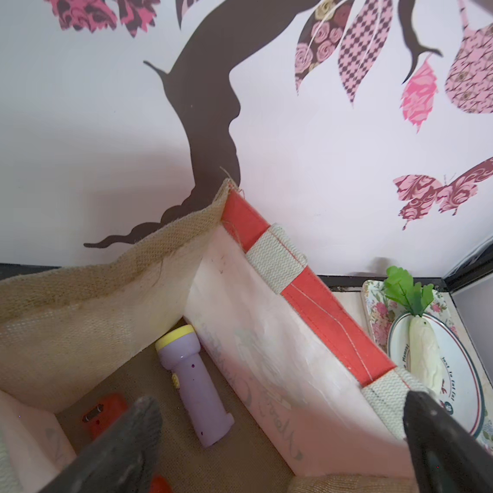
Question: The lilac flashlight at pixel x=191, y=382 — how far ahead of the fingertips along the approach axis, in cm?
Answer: 15.7

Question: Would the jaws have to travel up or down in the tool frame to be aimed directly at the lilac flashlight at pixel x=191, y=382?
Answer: down

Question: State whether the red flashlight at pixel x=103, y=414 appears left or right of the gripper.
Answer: left

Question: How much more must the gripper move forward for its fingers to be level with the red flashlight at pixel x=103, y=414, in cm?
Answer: 11.8

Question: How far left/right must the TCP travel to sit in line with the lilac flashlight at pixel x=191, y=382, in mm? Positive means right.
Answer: -96

